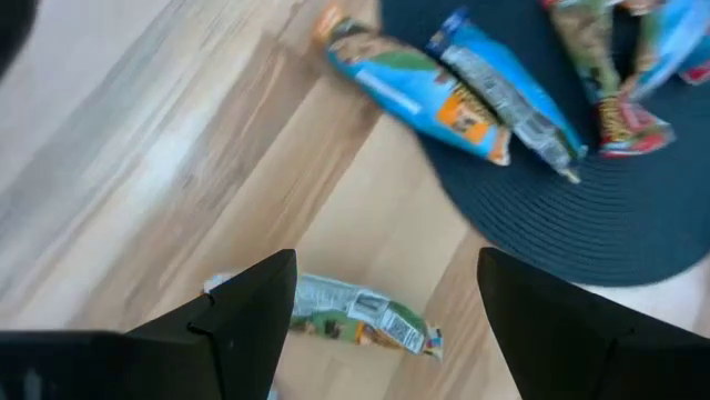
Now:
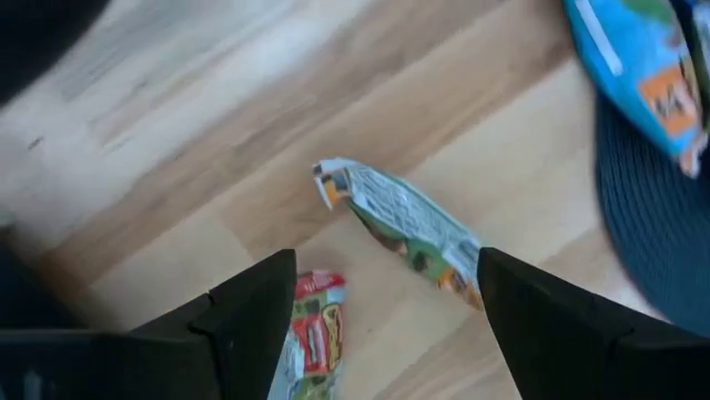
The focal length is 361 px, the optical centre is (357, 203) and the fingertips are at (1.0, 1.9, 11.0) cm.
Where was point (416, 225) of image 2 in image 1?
[313, 300]
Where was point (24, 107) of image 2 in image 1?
out of view
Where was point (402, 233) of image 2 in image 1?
[302, 316]
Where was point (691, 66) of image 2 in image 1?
[467, 90]
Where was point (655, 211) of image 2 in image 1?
[505, 198]
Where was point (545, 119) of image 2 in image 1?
[383, 166]
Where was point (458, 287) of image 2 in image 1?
[373, 337]
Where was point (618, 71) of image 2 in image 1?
[415, 111]
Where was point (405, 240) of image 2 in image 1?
[309, 319]
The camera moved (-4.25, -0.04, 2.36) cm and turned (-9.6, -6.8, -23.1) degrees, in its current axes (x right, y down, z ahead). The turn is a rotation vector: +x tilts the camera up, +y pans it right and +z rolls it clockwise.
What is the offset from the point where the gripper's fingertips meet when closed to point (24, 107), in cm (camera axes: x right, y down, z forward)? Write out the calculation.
In image 1: out of view, so can't triangulate
Estimated depth: about 15.9 cm
Right of the camera: about -14.9 cm
Down from the camera: about -4.3 cm
Offset = (right, down, depth) - fingertips = (-14.9, -4.3, 15.9) - (1.0, 1.9, 11.0) = (-15.9, -6.2, 4.9) cm
Would closing now pinch that exact spot? no
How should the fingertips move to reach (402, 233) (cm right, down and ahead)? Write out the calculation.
In image 1: (302, 316)
Lens distortion: small
Without the rotation = (302, 316) rotated by (9.6, 6.8, 23.1) degrees = (319, 232)
Disparity in x = 319 - 402 = -83 px
Pixels from centre = 319 - 357 = -38 px
Depth = (focal length * move right - pixels from centre * move ahead) / disparity = (361 * (-4.25) - (-38) * 2.36) / (-83) = (-1534.25 - (-89.68)) / (-83) = -1444.57 / (-83) = 17.4 cm
Right of the camera = (x - centre x) * depth / focal length = (402 - 357) * 17.4 / 361 = 2.2 cm
Down from the camera = (y - centre y) * depth / focal length = (233 - 203) * 17.4 / 361 = 1.4 cm
Offset = (right, down, depth) - fingertips = (2.2, 1.4, 17.4) - (1.0, 1.9, 11.0) = (1.2, -0.5, 6.4) cm
Would closing now pinch that exact spot? no
